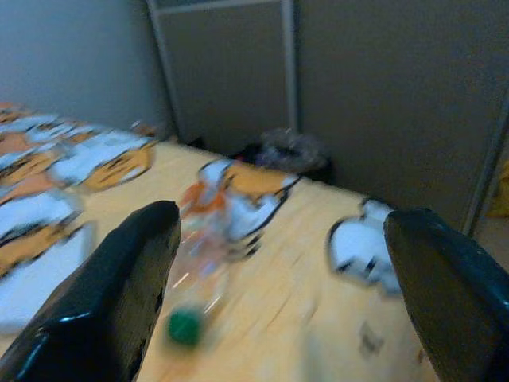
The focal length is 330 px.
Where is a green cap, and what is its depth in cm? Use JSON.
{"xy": [185, 326], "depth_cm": 22.9}
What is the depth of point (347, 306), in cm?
26.9
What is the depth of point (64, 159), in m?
0.503
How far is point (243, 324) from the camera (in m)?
0.245
